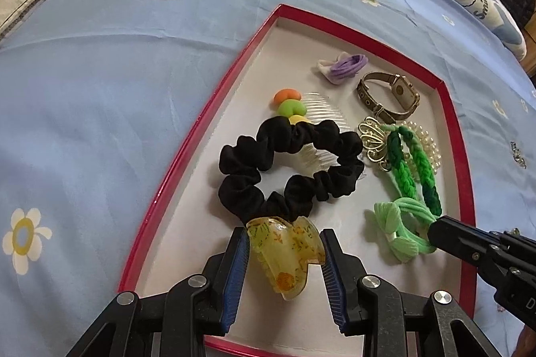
Sweeping sideways from the photo's centre, which direction gets you to the gold filigree clip @ column 371, row 138 before you hit the edge, right or left? Right.
Measuring how far the yellow translucent hair clip @ column 285, row 257 is from the gold filigree clip @ column 371, row 138, with the tape's end hooked on the gold filigree clip @ column 371, row 138, which way does the tape run across the photo: right or left? Left.
Rebuilding this photo as paper cutout layers, should the gold filigree clip @ column 371, row 138 be placed in front of the yellow translucent hair clip @ column 285, row 257? No.
